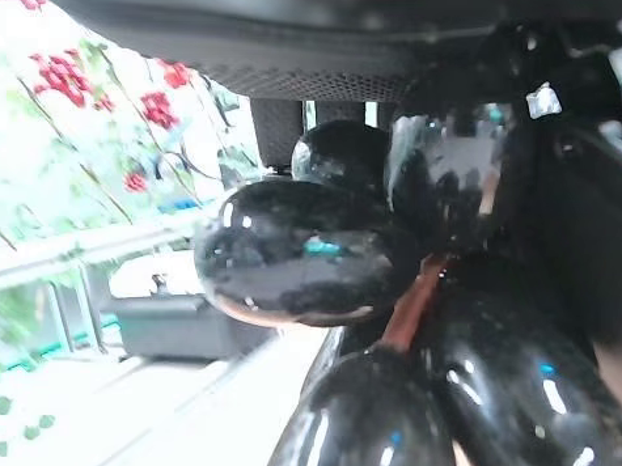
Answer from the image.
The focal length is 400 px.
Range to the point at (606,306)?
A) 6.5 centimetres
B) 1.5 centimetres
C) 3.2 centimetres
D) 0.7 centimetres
A) 6.5 centimetres
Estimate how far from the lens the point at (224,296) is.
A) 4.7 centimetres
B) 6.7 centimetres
B) 6.7 centimetres
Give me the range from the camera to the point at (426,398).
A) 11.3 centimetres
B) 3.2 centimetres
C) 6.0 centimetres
C) 6.0 centimetres
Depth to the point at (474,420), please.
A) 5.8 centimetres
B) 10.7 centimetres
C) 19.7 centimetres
A) 5.8 centimetres
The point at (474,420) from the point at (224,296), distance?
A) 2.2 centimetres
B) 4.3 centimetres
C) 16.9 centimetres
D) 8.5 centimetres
B) 4.3 centimetres
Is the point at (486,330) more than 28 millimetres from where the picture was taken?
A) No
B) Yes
B) Yes
